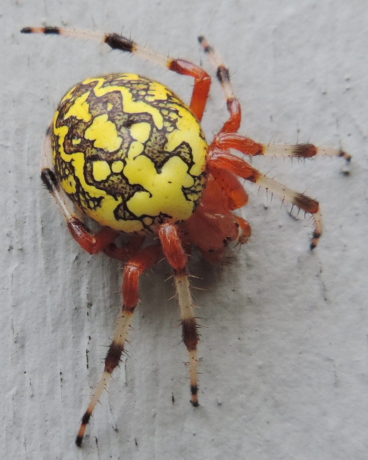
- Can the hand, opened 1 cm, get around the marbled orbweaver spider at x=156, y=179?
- no
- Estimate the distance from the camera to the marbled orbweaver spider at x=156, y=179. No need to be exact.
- 4 cm
